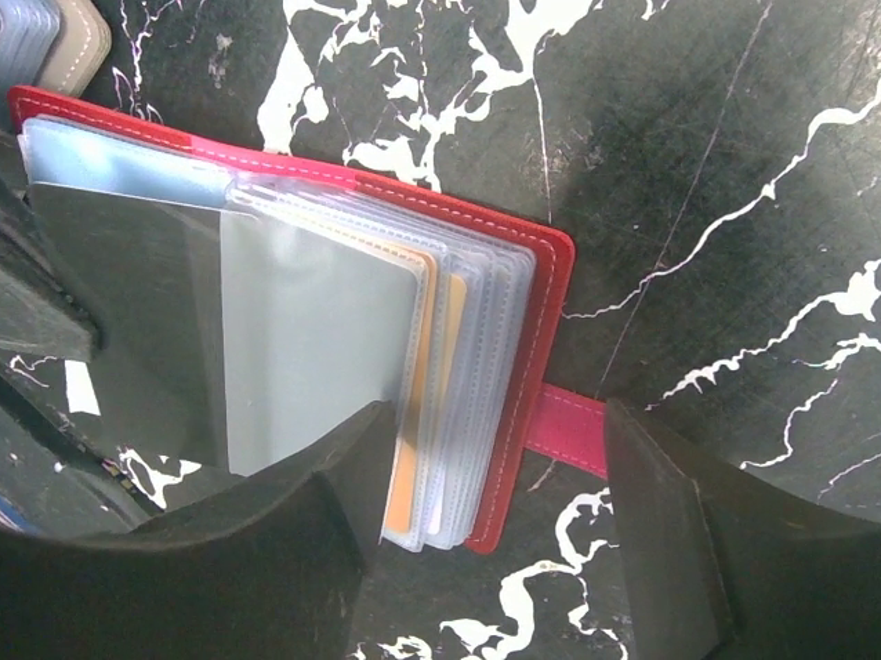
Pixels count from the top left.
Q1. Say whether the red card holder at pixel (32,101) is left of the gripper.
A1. Yes

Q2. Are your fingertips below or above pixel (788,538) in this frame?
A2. In the frame, the fingertips are above pixel (788,538).

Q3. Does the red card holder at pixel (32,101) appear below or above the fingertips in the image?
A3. The red card holder at pixel (32,101) appears above the fingertips in the image.

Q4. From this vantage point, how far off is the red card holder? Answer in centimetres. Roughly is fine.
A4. The camera is 16 centimetres from the red card holder.

